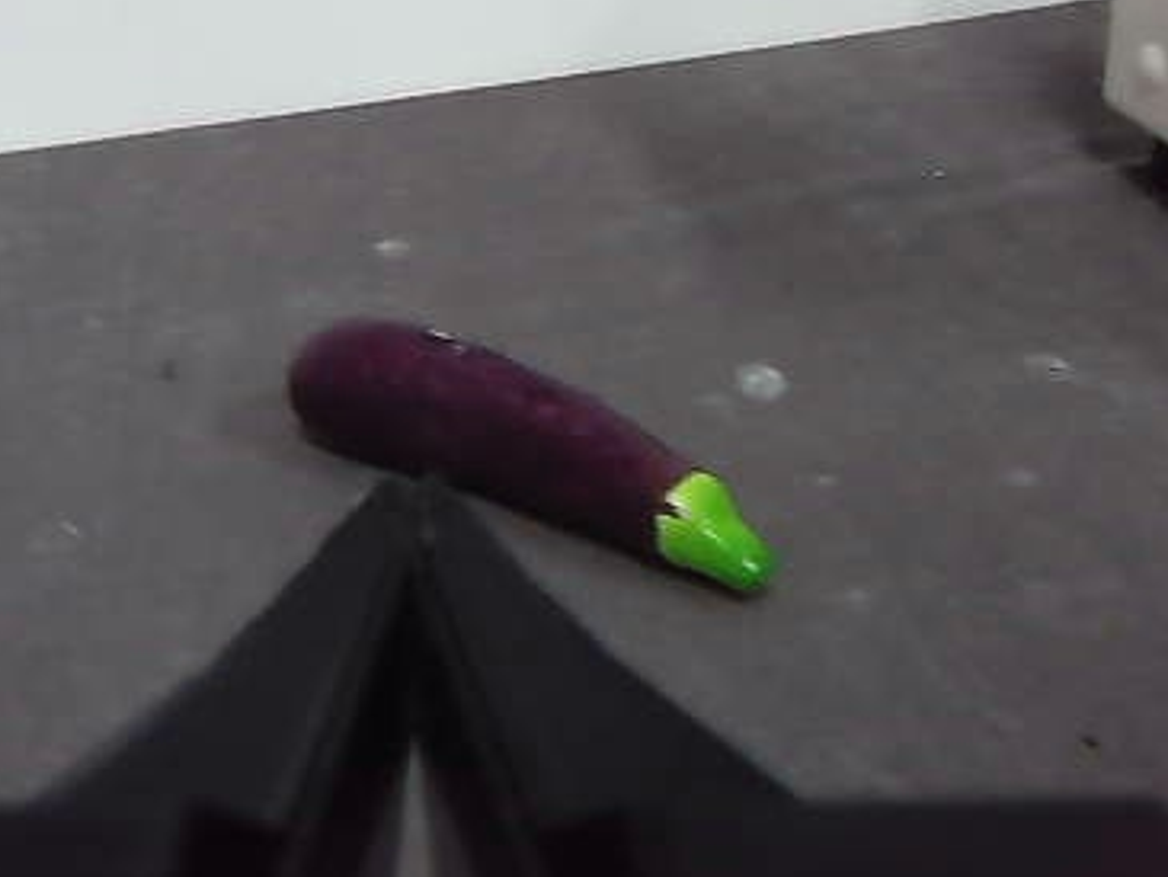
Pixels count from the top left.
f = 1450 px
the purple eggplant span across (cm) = 3.9
